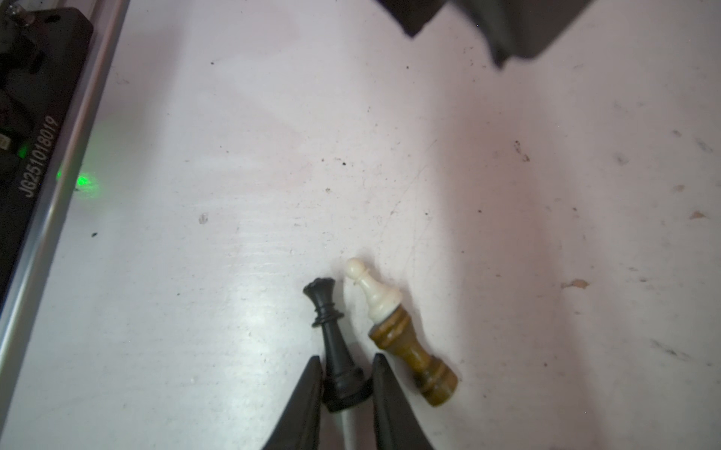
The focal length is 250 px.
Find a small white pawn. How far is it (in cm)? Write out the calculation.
Pixel: (374, 291)
Edge pixels: (349, 259), (391, 313)
Size in the image = sqrt((391 - 349)^2 + (313 - 259)^2) = 68 px
True size: about 2.7 cm
Depth = focal length * true size / size in the image = 250 * 2.7 / 68 = 9.9 cm
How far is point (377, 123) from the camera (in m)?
0.134
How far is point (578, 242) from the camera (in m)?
0.109
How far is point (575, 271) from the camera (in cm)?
10.5
